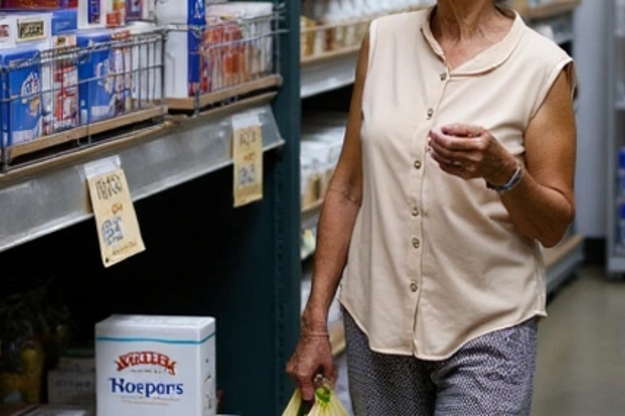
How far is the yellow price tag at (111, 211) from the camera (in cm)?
349.2
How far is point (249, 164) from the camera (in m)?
4.348
